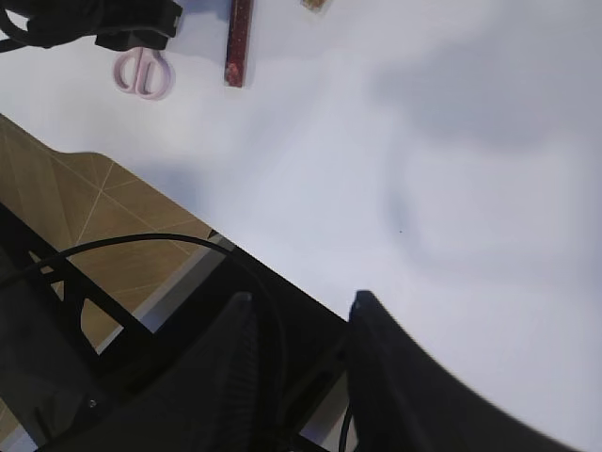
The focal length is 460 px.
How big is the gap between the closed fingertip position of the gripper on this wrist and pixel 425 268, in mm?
226

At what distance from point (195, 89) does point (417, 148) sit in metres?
0.184

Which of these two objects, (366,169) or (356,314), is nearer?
(356,314)

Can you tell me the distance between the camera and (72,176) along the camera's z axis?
1371 mm

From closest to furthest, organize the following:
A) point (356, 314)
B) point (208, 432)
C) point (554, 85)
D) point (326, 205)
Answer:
point (208, 432) < point (356, 314) < point (554, 85) < point (326, 205)

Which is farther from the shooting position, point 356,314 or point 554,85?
point 554,85

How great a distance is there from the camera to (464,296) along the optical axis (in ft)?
1.057

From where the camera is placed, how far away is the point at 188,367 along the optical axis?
0.268ft

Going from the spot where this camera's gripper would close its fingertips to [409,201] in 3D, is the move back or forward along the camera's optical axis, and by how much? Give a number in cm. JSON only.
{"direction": "forward", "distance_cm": 20.7}

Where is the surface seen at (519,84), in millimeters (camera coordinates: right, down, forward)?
(139, -80, 300)

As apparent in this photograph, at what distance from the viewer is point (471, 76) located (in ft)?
1.012

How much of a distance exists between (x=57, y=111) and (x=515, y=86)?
1.252ft

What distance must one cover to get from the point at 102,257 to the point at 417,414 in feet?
4.706

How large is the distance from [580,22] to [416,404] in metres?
0.302

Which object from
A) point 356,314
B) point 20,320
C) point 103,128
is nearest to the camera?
point 356,314

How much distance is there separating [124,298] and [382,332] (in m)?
1.384

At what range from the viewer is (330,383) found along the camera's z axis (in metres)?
0.716

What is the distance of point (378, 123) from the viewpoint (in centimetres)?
33.1

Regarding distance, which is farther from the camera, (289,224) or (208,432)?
(289,224)

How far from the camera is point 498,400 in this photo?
32.0cm

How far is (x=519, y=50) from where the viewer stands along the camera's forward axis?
298 millimetres

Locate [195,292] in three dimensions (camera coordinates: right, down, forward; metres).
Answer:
(-0.168, 0.131, 0.720)

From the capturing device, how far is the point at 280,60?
35.0cm

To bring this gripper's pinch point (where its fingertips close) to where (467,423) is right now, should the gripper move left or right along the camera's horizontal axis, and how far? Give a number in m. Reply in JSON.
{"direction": "right", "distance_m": 0.024}

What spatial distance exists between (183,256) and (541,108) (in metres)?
1.100

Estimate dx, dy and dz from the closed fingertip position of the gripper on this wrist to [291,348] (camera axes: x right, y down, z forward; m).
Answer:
(-0.015, 0.167, 0.511)

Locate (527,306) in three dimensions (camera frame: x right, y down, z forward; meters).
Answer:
(0.149, 0.065, 0.310)
